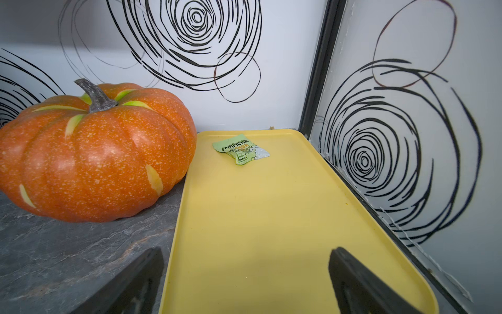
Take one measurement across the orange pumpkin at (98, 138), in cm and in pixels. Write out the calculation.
Actual size ≈ 15.6 cm
Edges: (98, 85), (98, 221)
Size in the image = 221 − 85 = 136 px
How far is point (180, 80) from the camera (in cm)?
43.9
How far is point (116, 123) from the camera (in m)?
0.189
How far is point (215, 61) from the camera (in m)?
0.433
